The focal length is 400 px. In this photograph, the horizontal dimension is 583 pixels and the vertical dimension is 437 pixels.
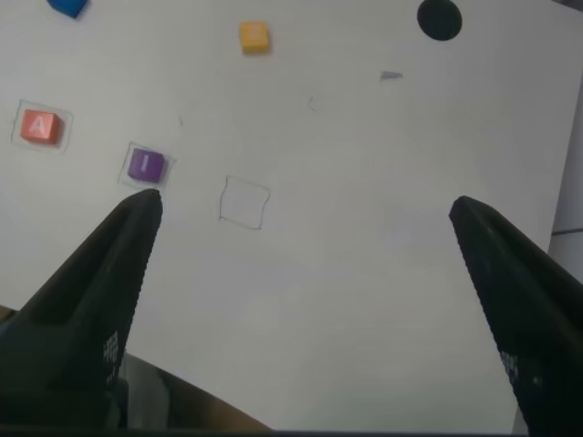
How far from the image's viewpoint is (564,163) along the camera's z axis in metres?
0.500

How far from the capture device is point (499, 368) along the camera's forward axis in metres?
0.452

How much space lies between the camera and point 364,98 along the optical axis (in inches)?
18.51

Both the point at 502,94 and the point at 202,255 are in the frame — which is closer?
the point at 202,255

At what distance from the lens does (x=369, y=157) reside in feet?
1.514

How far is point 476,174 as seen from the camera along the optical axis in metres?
0.480

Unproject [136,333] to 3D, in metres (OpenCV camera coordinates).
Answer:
(-0.159, 0.118, 0.396)

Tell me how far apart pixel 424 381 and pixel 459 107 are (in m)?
0.325

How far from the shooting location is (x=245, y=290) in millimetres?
420

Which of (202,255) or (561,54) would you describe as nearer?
(202,255)

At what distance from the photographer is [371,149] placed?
0.463 metres

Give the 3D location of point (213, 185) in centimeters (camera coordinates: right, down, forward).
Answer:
(-8.6, -3.6, 42.8)

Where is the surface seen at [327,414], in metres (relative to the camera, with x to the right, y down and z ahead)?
(0.038, 0.208, 0.416)

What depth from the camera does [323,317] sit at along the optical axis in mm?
429

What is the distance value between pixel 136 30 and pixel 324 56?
216 millimetres

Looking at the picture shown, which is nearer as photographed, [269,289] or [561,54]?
[269,289]

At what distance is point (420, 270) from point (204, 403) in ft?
2.607

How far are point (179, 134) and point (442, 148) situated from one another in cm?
30.7

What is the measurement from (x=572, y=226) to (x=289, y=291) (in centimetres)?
35.2

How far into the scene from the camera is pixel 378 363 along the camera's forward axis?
1.416 feet

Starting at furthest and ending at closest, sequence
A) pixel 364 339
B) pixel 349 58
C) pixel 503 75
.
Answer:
pixel 503 75 → pixel 349 58 → pixel 364 339

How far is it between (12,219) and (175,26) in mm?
273

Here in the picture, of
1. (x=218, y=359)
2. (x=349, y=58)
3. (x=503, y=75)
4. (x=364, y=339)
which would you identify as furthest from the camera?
(x=503, y=75)
